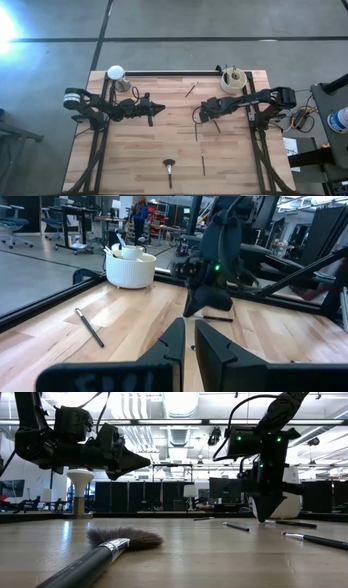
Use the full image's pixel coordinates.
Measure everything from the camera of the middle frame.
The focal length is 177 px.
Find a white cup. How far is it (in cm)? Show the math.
Position in the image: (131, 254)
Edge pixels: (122, 253), (142, 253)
Apparent size = 142 − 122 = 20 px
Physical size ≈ 5.9 cm
Distance from the camera = focal length × physical size ÷ apparent size = 177 × 5.9 ÷ 20 = 52.2 cm
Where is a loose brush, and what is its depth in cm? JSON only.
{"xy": [89, 326], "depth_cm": 32.9}
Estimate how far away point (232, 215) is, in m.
0.264
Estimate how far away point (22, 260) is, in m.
3.010
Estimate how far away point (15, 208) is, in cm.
360.0
